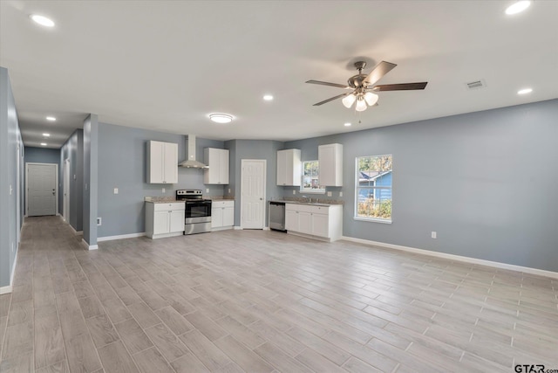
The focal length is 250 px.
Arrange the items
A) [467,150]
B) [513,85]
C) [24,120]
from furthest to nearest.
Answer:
1. [24,120]
2. [467,150]
3. [513,85]

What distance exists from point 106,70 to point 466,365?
4551mm

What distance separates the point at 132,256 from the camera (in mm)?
4609

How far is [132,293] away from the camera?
10.2 feet

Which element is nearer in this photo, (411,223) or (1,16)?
(1,16)

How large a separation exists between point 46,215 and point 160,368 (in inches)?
447

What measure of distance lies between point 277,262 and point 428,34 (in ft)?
12.1

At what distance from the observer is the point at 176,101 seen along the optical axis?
406 centimetres

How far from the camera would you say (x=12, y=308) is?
271 centimetres

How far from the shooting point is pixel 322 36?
7.25 feet

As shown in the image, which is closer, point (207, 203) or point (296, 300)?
point (296, 300)

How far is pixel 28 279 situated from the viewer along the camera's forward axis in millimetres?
3473

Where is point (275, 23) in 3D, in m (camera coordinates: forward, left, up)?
(2.04, 0.03, 1.34)

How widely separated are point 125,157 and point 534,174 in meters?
8.05

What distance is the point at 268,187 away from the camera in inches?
296

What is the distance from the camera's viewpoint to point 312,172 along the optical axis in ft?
23.9

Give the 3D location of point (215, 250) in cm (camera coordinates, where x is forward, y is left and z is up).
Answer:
(510, 129, -130)

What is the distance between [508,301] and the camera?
9.82ft

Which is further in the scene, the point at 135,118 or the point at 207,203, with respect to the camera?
the point at 207,203

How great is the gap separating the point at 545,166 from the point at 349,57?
3.77 m

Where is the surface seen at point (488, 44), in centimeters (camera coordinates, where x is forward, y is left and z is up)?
(233, -196, 133)

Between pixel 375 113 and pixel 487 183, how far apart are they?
228cm

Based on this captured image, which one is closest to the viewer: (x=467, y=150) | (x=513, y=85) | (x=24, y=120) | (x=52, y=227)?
(x=513, y=85)
